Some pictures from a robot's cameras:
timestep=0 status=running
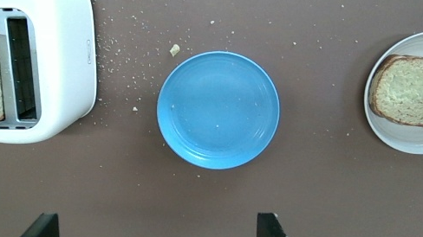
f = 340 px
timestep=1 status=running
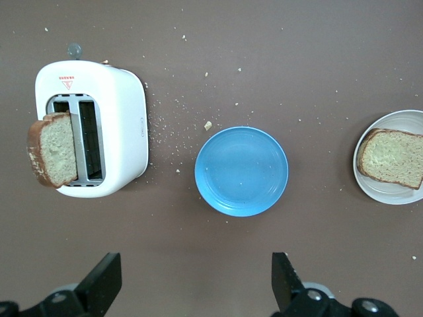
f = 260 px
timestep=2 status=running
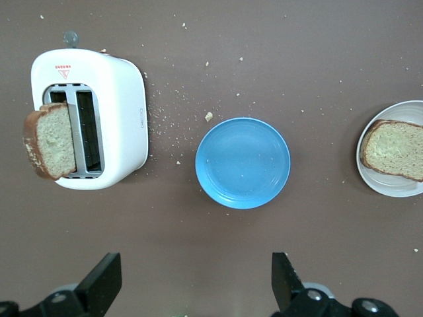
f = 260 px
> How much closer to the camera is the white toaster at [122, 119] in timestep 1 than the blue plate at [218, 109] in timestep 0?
141 millimetres.
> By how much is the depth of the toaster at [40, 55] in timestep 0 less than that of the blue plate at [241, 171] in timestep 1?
161 millimetres.
